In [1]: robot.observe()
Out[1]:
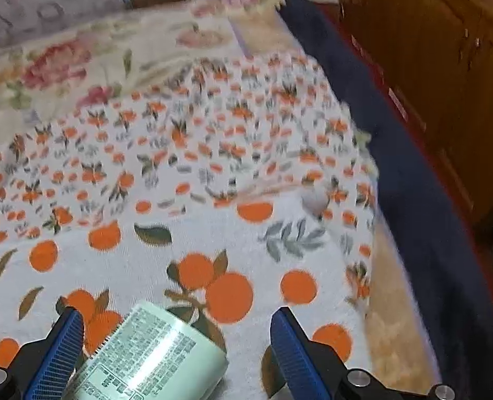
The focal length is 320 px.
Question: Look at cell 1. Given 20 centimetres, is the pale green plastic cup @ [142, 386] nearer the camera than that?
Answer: yep

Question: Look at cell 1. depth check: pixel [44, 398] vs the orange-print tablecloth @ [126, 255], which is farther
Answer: orange-print tablecloth @ [126, 255]

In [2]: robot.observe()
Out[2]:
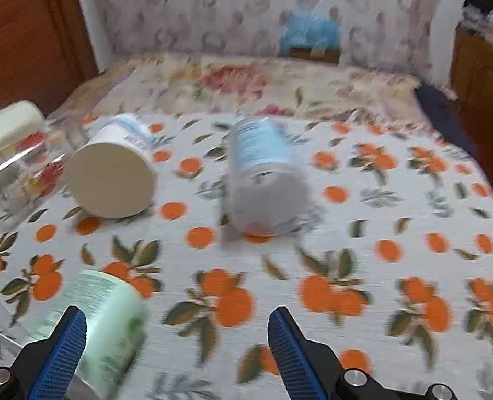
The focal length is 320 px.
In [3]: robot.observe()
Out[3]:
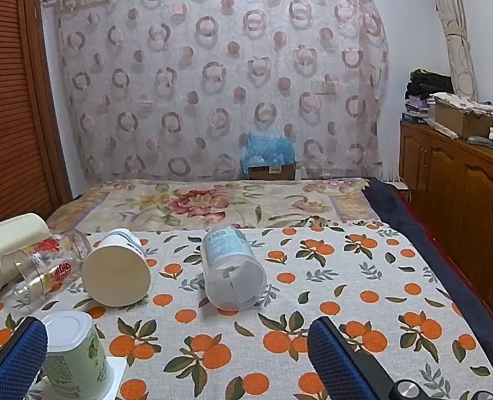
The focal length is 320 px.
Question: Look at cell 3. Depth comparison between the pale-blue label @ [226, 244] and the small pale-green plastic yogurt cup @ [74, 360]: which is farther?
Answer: pale-blue label

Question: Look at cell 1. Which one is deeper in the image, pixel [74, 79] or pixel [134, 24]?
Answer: pixel [134, 24]

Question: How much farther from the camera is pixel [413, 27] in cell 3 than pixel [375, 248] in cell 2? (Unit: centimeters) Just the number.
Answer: 164.6

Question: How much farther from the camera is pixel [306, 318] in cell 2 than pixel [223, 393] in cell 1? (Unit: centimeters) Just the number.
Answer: 5.5

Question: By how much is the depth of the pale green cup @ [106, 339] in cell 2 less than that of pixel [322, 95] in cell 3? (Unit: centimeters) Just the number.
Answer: 195.1

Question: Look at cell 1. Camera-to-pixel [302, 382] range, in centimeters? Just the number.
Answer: 8.3

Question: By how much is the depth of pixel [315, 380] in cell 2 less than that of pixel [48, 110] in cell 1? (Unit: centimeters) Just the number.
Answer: 60.0

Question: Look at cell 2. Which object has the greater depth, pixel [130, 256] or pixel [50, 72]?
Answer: pixel [50, 72]

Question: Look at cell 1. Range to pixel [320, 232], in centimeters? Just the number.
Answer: 17.8

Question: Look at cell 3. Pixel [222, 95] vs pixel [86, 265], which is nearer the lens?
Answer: pixel [86, 265]

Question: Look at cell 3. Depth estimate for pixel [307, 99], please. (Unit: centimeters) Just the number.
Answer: 210.5

